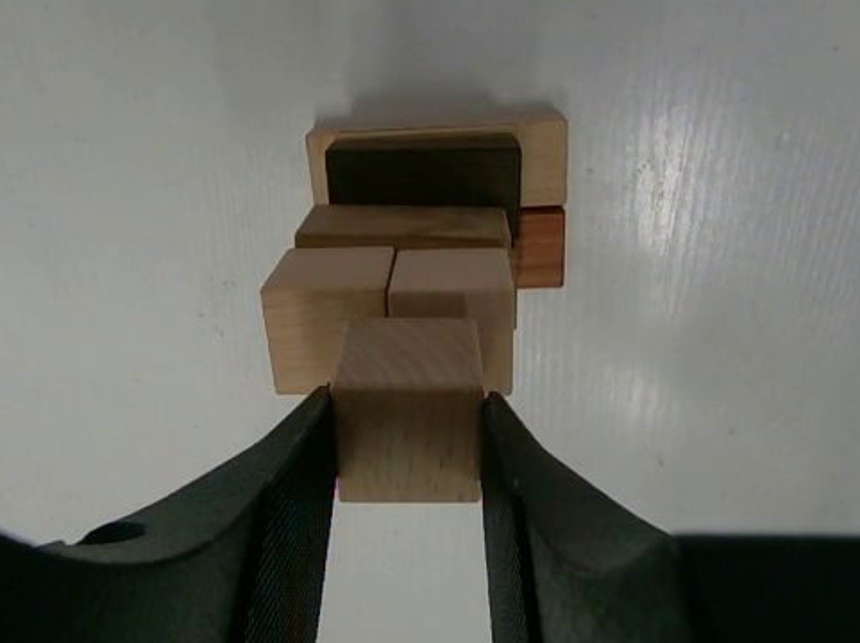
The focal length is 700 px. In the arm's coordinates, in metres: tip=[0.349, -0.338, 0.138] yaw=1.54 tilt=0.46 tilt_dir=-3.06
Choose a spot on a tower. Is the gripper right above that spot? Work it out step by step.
Tower: at (426, 225)
Spot straight below the gripper: (409, 401)
Gap right in the picture: about -0.002 m
Gap up in the picture: about 0.021 m
Picture right, in the arm's axes = (cos(yaw), sin(yaw)) = (cos(1.54), sin(1.54)) = (0.031, 1.000)
Picture up, in the arm's axes = (-sin(yaw), cos(yaw)) = (-1.000, 0.031)
Move = gap right * picture right + gap up * picture up = -0.002 * (0.031, 1.000) + 0.021 * (-1.000, 0.031) = (-0.021, -0.001) m
Goal = tip + move = (0.349, -0.338) + (-0.021, -0.001) = (0.328, -0.339) m
Distance to move = sqrt((-0.021)^2 + (-0.001)^2) = 0.021 m
Lined up (within 0.02 m)? 0.021 >= 0.02, so no
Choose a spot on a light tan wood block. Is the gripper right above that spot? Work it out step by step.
Light tan wood block: at (408, 395)
Spot straight below the gripper: (409, 401)
Gap right in the picture: about 0.001 m
Gap up in the picture: about 0.010 m
Picture right, in the arm's axes = (cos(yaw), sin(yaw)) = (cos(1.54), sin(1.54)) = (0.031, 1.000)
Picture up, in the arm's axes = (-sin(yaw), cos(yaw)) = (-1.000, 0.031)
Move = gap right * picture right + gap up * picture up = 0.001 * (0.031, 1.000) + 0.010 * (-1.000, 0.031) = (-0.010, 0.001) m
Goal = tip + move = (0.349, -0.338) + (-0.010, 0.001) = (0.339, -0.337) m
Distance to move = sqrt((-0.010)^2 + 0.001^2) = 0.010 m
Lined up (within 0.02 m)? 0.010 < 0.02, so yes
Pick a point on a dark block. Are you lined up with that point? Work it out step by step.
Dark block: at (422, 172)
Spot straight below the gripper: (409, 401)
Gap right in the picture: about -0.004 m
Gap up in the picture: about 0.031 m
Picture right, in the arm's axes = (cos(yaw), sin(yaw)) = (cos(1.54), sin(1.54)) = (0.031, 1.000)
Picture up, in the arm's axes = (-sin(yaw), cos(yaw)) = (-1.000, 0.031)
Move = gap right * picture right + gap up * picture up = -0.004 * (0.031, 1.000) + 0.031 * (-1.000, 0.031) = (-0.031, -0.003) m
Goal = tip + move = (0.349, -0.338) + (-0.031, -0.003) = (0.318, -0.341) m
Distance to move = sqrt((-0.031)^2 + (-0.003)^2) = 0.031 m
Lined up (within 0.02 m)? 0.031 >= 0.02, so no
